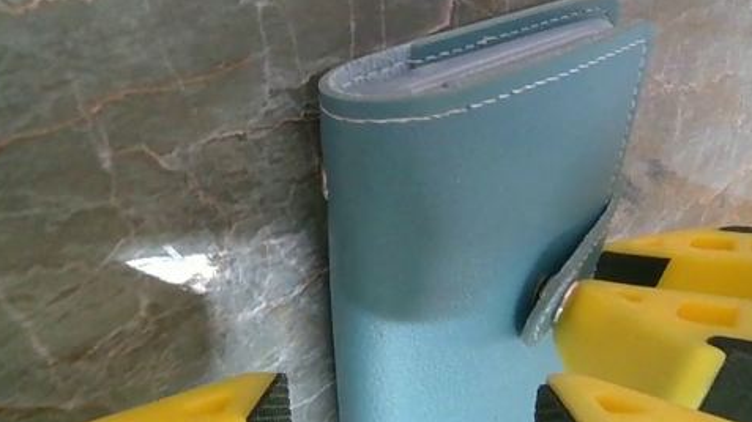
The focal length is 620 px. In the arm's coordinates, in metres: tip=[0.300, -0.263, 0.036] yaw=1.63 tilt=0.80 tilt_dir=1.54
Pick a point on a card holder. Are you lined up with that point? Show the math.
Card holder: at (476, 139)
Going straight down, the gripper lands at: (347, 350)
Error right in the image ≈ 0.020 m
Error up in the image ≈ 0.035 m
Image right, in the arm's axes = (cos(yaw), sin(yaw)) = (cos(1.63), sin(1.63)) = (-0.059, 0.998)
Image up, in the arm's axes = (-sin(yaw), cos(yaw)) = (-0.998, -0.059)
Move = error right · image right + error up · image up = 0.020 · (-0.059, 0.998) + 0.035 · (-0.998, -0.059) = (-0.036, 0.018) m
Goal = tip + move = (0.300, -0.263) + (-0.036, 0.018) = (0.264, -0.245) m
Distance to move = √((-0.036)² + 0.018²) = 0.040 m
Lined up (within 0.02 m)? 0.040 ≥ 0.02, so no
